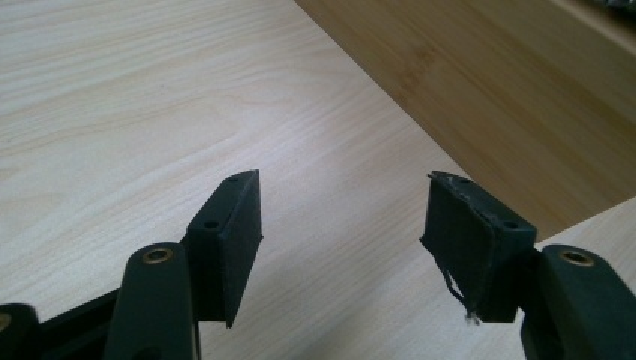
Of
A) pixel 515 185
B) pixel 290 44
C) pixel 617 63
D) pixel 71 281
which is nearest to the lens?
pixel 617 63

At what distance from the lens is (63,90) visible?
0.150 metres

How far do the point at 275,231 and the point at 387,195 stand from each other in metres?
0.050

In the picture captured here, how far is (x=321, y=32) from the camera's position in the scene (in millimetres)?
192

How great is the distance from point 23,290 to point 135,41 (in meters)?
0.128

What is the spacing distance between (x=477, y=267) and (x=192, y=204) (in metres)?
0.102

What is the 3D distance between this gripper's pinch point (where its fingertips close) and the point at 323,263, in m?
0.028

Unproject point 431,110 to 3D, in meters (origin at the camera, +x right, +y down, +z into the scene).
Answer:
(0.053, -0.032, 0.151)

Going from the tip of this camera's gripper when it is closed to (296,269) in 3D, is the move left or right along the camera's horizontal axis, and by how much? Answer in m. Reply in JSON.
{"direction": "left", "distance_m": 0.018}

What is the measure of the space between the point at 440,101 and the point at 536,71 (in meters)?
0.042

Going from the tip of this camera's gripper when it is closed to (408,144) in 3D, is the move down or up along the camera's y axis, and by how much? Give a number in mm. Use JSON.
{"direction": "up", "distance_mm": 23}

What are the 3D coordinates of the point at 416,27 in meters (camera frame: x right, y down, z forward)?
(0.042, -0.064, 0.137)

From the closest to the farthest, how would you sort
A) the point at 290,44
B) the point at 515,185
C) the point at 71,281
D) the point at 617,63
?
1. the point at 617,63
2. the point at 71,281
3. the point at 515,185
4. the point at 290,44

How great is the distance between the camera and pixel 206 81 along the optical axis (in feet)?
0.533

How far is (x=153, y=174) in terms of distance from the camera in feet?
0.436

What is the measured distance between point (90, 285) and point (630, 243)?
216 mm

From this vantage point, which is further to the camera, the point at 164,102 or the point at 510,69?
the point at 164,102

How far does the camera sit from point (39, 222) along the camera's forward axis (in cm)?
11.8

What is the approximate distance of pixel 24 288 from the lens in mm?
107

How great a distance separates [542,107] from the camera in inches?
4.28

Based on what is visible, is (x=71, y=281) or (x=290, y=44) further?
(x=290, y=44)

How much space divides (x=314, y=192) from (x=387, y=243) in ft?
0.119

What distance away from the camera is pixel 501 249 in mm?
68

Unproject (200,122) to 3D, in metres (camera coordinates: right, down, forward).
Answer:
(-0.053, -0.026, 0.149)

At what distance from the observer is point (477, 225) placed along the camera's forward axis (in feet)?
0.242

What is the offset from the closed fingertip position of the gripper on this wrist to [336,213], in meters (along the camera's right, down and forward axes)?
(-0.002, 0.007, 0.021)

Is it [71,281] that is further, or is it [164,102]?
[164,102]
